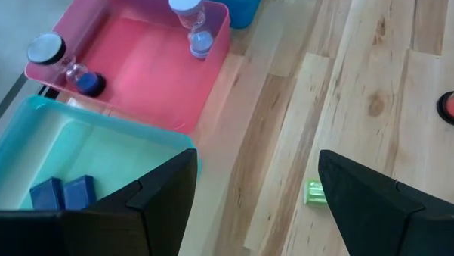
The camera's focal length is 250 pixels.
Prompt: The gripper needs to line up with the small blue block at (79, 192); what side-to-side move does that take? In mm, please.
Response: 216 mm left

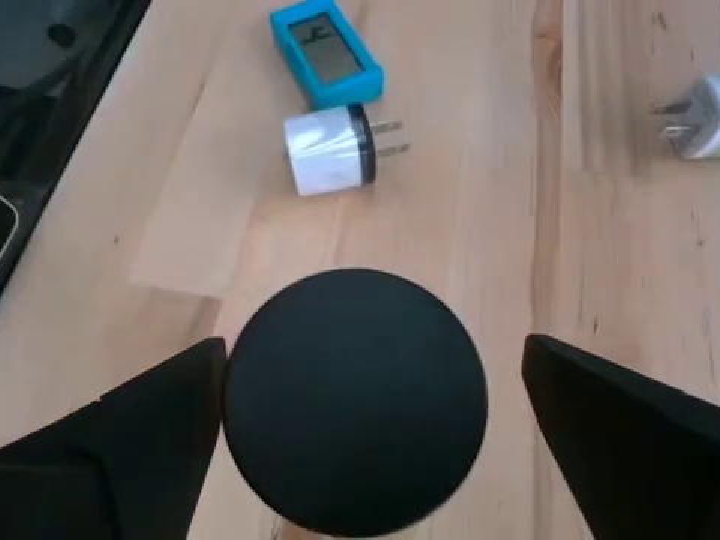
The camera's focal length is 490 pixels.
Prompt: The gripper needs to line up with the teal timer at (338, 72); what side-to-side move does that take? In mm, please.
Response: 12 mm left

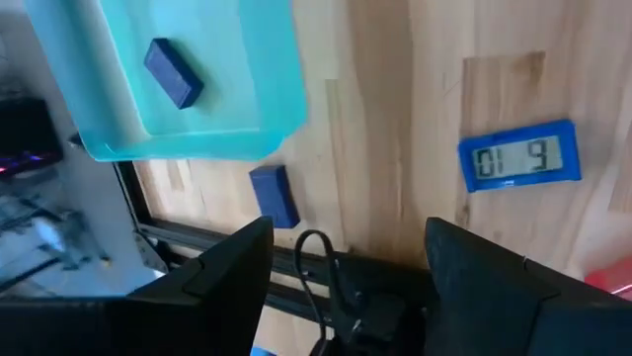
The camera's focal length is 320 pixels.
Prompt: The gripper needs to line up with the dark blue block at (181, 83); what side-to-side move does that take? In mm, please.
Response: 143 mm left

